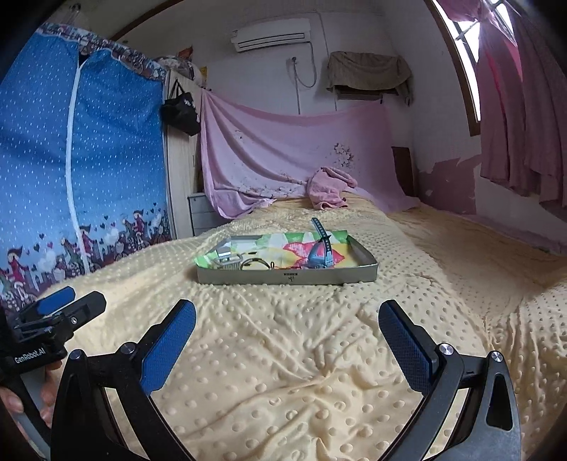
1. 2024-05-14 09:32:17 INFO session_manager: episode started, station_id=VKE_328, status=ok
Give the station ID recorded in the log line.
VKE_328
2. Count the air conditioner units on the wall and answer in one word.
One
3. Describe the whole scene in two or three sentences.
A shallow grey tray with a colourful lining and a few items in it sits on a large surface covered with a cream, dotted fabric. Blue patterned curtains hang on the left, pink cloth is draped at the back, and pink curtains hang by a window on the right. Black gripper fingers with blue pads reach in from the bottom of the view.
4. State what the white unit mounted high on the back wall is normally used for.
Cooling the room's air
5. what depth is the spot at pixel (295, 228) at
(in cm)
The picture puts the spot at pixel (295, 228) at a depth of 82.7cm.
